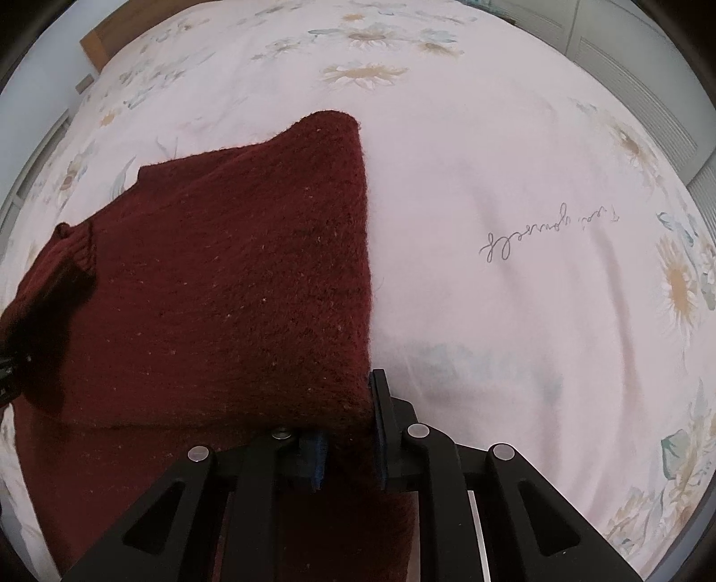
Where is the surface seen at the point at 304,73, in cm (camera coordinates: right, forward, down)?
(-5.1, 21.2, -24.4)

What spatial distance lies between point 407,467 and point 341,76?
0.30 meters

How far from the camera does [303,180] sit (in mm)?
127

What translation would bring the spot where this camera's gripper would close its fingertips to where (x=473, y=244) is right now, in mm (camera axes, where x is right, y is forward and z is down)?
(63, 6, -69)

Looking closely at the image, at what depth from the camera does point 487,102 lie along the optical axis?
172 millimetres

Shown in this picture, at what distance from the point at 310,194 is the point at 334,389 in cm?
8.8

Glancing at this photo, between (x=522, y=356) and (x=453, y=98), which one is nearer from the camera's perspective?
(x=522, y=356)

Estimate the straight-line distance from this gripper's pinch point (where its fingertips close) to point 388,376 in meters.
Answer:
0.02

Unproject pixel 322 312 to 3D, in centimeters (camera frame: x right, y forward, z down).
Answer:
(-1.2, 11.0, 0.3)

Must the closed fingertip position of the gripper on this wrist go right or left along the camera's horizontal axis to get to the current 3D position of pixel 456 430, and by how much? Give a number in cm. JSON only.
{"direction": "right", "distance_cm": 4.6}

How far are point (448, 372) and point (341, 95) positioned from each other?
229mm

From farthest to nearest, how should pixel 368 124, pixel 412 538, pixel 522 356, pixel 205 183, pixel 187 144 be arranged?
pixel 187 144, pixel 368 124, pixel 205 183, pixel 522 356, pixel 412 538

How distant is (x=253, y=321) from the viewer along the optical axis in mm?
113

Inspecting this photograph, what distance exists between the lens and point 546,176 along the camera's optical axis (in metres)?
0.14

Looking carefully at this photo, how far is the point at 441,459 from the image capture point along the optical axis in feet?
0.21

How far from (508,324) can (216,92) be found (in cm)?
37.5

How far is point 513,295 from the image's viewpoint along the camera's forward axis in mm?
125

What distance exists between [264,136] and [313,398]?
0.638ft

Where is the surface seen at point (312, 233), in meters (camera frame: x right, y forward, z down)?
(-0.018, 0.119, -0.032)

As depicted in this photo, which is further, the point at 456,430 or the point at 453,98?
the point at 453,98

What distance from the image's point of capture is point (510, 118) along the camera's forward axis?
164 millimetres

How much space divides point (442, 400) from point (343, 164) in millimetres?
124

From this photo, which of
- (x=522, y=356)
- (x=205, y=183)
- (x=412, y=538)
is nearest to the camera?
(x=412, y=538)

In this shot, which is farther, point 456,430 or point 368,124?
point 368,124

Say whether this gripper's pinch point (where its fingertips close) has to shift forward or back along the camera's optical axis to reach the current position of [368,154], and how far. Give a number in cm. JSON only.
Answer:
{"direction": "forward", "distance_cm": 3.2}

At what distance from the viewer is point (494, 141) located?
0.514ft

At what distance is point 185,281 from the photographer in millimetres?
127
